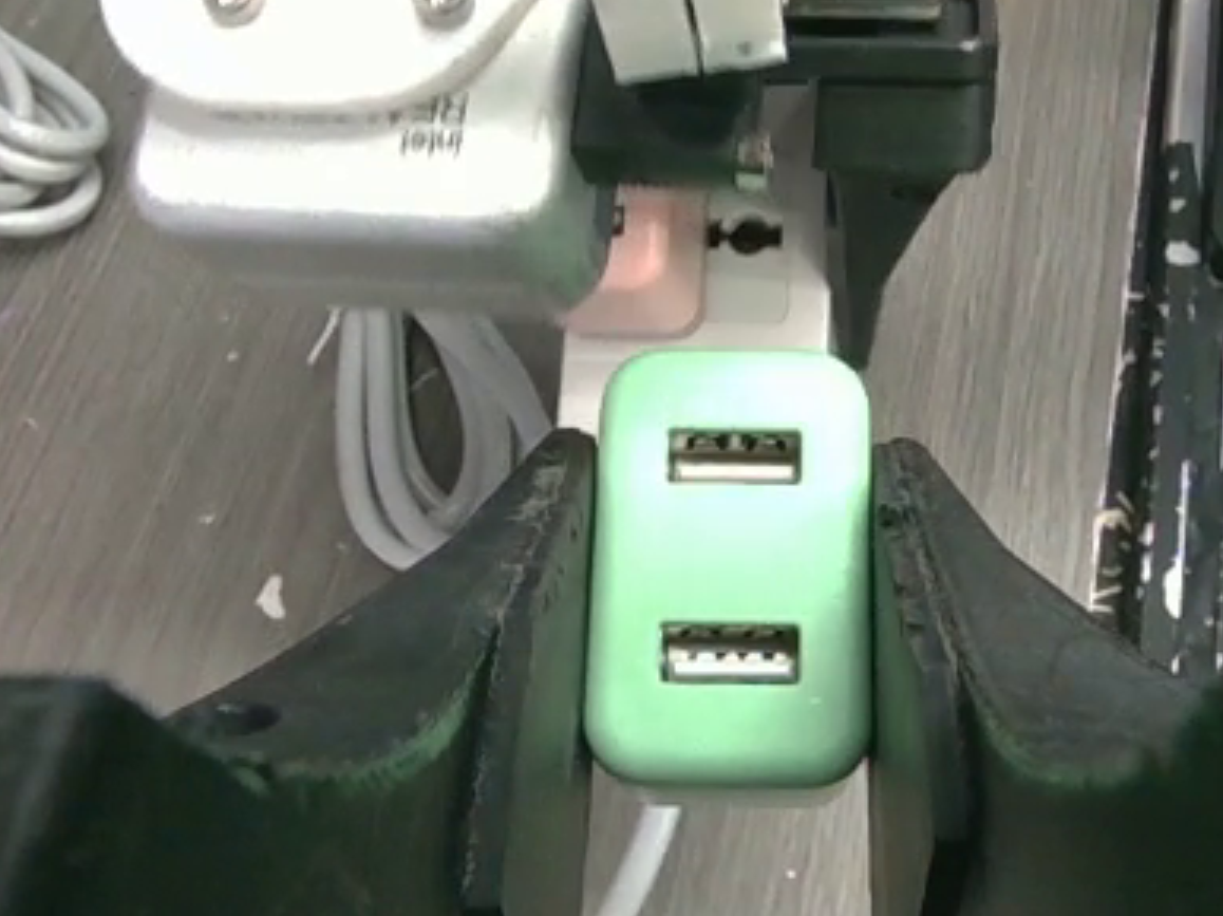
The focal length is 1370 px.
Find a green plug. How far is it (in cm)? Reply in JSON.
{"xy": [730, 625], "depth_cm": 12.1}
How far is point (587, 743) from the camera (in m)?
0.124
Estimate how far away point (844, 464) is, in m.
0.125
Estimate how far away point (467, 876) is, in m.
0.074
